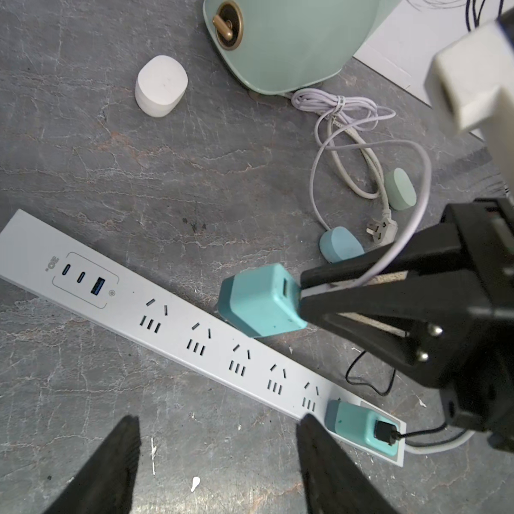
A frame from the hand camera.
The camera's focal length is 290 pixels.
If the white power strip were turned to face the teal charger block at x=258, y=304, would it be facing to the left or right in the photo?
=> right
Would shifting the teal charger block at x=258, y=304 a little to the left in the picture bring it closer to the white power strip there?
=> yes
